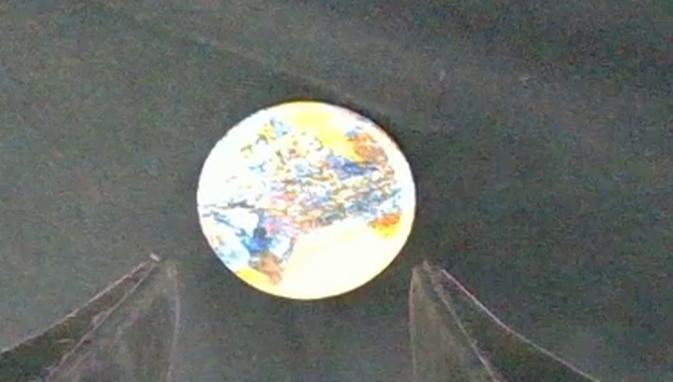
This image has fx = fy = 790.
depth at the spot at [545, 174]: 16.5 cm.
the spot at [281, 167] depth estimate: 16.4 cm.
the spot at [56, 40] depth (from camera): 14.6 cm.
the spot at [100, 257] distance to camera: 17.6 cm.
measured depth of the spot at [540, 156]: 16.3 cm.
